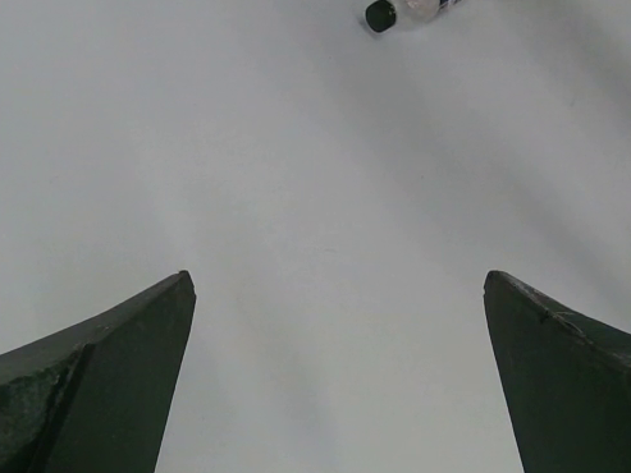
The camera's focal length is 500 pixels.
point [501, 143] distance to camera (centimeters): 50.4
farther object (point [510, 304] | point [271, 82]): point [271, 82]
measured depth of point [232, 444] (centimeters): 36.7
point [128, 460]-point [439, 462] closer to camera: point [128, 460]
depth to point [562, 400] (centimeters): 9.2
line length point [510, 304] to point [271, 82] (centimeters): 41.4
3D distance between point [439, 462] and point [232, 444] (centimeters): 15.8
